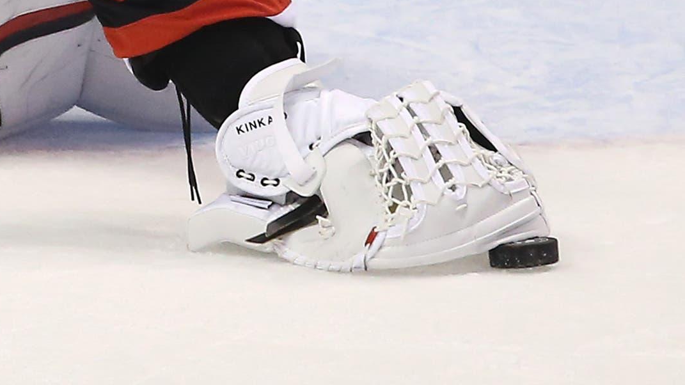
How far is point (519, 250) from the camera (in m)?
16.40
